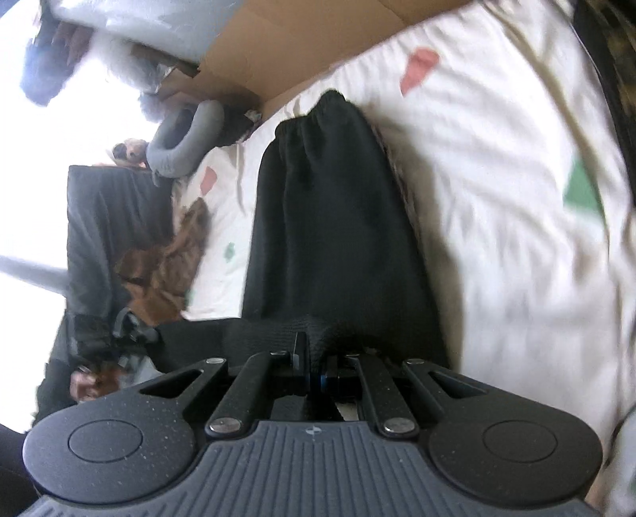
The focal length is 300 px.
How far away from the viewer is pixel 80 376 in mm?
315

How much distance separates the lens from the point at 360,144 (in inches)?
11.19

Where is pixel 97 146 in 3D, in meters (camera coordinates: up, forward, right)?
(0.419, 0.735, -0.744)

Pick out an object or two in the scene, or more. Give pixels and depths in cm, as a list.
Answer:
- grey neck pillow (186, 138): 68.8 cm
- trousers (329, 214): 30.8 cm
- white quilt (496, 179): 18.5 cm
- brown furry throw (165, 263): 70.2 cm

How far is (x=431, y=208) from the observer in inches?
9.05

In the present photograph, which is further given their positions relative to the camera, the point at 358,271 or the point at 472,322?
the point at 358,271

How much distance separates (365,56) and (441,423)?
481 mm

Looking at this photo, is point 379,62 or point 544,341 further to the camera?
point 379,62

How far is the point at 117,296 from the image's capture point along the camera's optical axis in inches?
30.97

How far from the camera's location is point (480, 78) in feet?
0.666

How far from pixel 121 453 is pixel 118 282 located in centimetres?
94.5

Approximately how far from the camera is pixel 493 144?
7.48 inches

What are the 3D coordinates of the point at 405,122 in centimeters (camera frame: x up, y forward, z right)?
(15.4, 27.4, 9.4)

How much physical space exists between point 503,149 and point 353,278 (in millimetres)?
170

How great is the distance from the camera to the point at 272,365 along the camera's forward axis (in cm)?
9.0

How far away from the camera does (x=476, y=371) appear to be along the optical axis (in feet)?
0.547

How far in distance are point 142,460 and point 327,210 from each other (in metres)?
0.291
